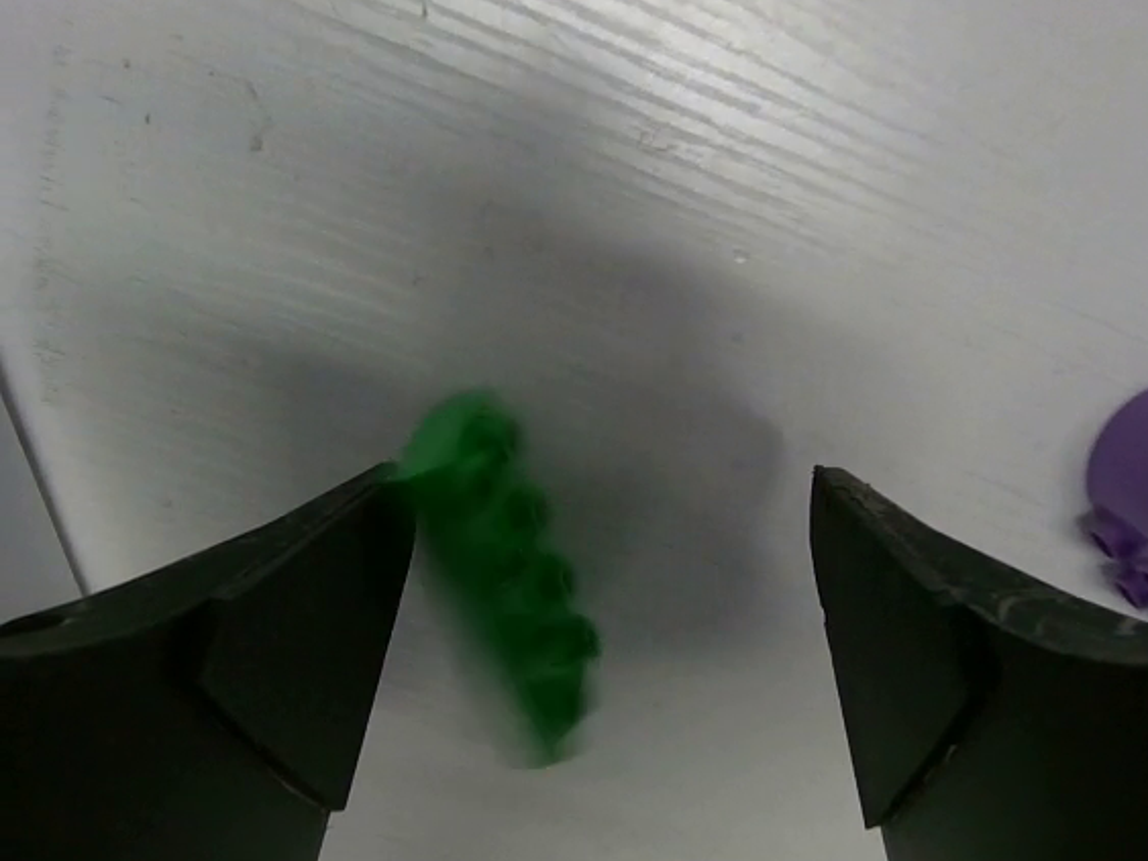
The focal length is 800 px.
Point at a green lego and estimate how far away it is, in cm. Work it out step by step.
Position in the image: (500, 580)
Edges: (434, 406), (581, 717)
Size in the image = √((581 − 434)² + (717 − 406)²) = 344 px
True size ≈ 6.8 cm
Depth = focal length × true size / size in the image = 800 × 6.8 / 344 = 15.8 cm
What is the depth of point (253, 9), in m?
0.132
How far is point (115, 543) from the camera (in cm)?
16.0
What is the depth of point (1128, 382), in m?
0.173
